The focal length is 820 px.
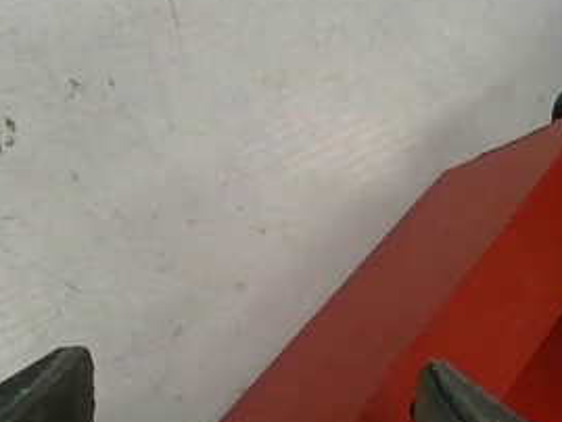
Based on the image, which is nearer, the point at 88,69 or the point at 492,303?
the point at 492,303

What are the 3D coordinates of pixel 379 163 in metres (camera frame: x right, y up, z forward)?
(0.034, 0.016, 0.285)

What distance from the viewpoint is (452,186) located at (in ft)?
0.866

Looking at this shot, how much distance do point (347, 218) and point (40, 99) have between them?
0.341 ft

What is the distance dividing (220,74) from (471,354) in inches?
5.23

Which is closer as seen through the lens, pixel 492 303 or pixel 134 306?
pixel 492 303

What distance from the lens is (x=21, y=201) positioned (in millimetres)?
237

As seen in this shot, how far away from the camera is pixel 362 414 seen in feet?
0.564

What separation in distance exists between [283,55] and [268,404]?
0.402ft

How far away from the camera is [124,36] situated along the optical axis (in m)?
0.264

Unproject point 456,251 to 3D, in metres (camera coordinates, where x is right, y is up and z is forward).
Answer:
(0.045, -0.011, 0.211)

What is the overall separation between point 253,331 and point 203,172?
0.052 meters

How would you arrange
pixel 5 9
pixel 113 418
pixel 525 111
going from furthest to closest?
pixel 525 111 → pixel 5 9 → pixel 113 418

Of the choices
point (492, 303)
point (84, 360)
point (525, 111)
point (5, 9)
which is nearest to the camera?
point (84, 360)

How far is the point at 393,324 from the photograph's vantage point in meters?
0.201

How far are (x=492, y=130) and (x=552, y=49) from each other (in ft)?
0.165

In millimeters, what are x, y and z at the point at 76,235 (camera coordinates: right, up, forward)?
(-60, -7, 240)

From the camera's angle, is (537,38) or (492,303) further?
(537,38)

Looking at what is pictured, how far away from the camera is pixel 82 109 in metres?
0.252

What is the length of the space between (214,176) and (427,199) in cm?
7.1

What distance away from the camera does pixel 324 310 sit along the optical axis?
0.844ft

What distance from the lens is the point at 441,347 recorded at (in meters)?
0.183

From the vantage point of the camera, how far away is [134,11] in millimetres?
268
